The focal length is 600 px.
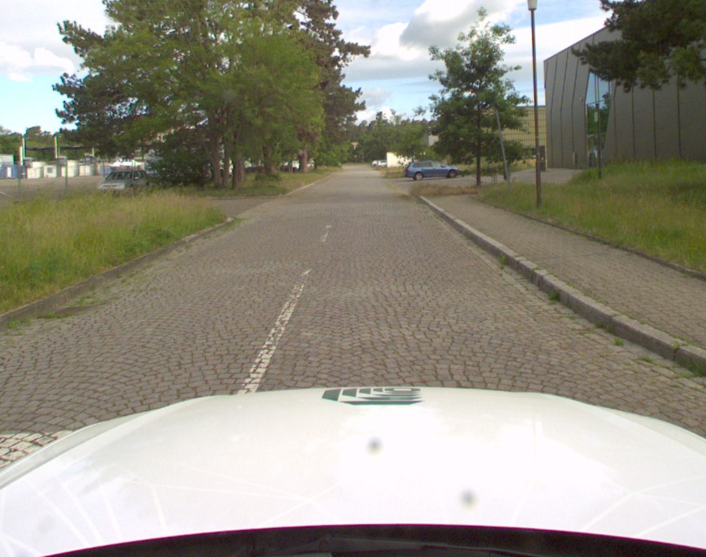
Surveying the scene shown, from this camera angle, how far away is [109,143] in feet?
117

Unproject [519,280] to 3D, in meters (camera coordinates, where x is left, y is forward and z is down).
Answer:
(-2.22, 8.07, 0.00)

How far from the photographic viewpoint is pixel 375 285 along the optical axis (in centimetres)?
761

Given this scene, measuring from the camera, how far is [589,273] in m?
7.45

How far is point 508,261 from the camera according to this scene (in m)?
9.27

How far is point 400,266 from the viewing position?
351 inches

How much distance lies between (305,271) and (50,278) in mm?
3390

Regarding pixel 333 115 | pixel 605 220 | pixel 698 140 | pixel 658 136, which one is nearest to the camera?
pixel 605 220

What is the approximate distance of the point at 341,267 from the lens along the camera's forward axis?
8.67 meters

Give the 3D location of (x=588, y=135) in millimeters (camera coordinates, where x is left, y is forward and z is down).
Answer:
(-18040, 44277, -10642)

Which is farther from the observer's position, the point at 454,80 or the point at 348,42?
the point at 348,42

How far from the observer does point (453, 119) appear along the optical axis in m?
24.2

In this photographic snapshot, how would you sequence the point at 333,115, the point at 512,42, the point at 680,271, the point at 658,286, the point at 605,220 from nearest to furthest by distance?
1. the point at 658,286
2. the point at 680,271
3. the point at 605,220
4. the point at 512,42
5. the point at 333,115

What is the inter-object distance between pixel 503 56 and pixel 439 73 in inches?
140

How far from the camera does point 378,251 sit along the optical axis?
10.1 metres

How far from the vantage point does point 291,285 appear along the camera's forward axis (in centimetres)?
772

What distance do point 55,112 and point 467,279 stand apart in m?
34.8

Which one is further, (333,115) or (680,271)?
(333,115)

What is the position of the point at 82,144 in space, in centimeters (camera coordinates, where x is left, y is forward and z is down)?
(1518, 3328, -742)

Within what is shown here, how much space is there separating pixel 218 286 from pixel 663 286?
5.27 metres

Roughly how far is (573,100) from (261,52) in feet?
96.9

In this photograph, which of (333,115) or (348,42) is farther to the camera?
(333,115)

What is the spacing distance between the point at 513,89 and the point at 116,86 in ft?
68.7
